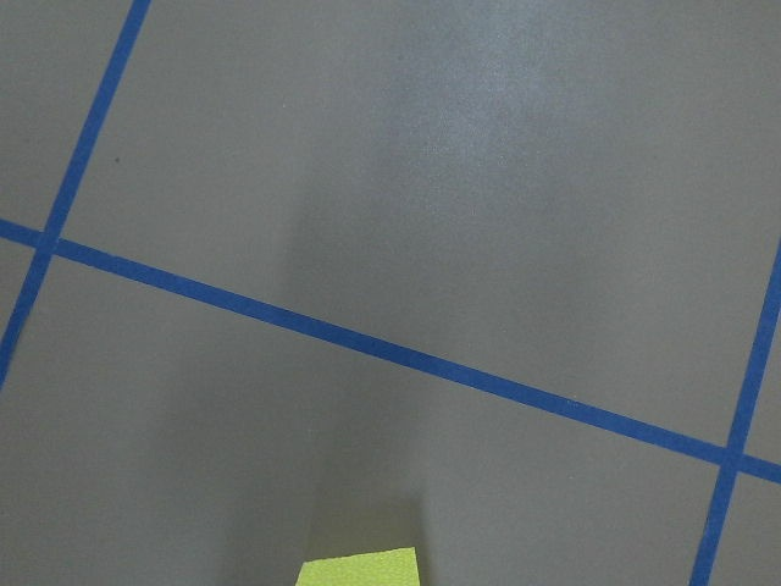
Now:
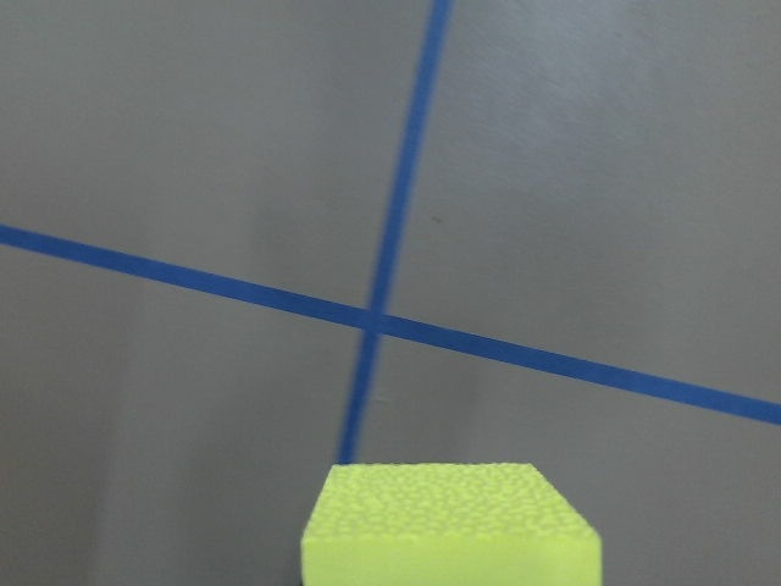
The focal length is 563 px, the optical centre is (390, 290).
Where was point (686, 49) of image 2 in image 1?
[346, 40]
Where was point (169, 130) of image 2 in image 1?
out of view
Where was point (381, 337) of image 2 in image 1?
[52, 257]
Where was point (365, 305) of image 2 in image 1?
[43, 228]
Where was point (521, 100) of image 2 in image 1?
[202, 67]
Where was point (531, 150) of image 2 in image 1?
[205, 110]
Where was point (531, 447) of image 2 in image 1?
[171, 366]
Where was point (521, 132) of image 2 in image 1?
[199, 94]
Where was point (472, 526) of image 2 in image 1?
out of view
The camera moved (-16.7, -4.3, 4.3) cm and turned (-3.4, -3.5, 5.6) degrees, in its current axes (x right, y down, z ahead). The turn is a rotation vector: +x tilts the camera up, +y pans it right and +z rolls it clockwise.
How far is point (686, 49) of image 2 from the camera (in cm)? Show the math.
In image 1: (346, 40)
Lens distortion: small
With the camera's turn undone = (346, 40) rotated by (3.4, 3.5, -5.6) degrees = (353, 4)
Parallax in x = 353 - 686 = -333 px
Pixels from centre = 353 - 390 = -37 px
Depth = (focal length · move right - pixels from centre · move ahead) / parallax = (563 · (-16.7) - (-37) · 4.3) / (-333) = (-9402.1 - (-159.1)) / (-333) = -9243 / (-333) = 27.8 cm
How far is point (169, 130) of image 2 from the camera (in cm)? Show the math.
In image 1: out of view, so can't triangulate
Estimated depth ≈ 28.8 cm
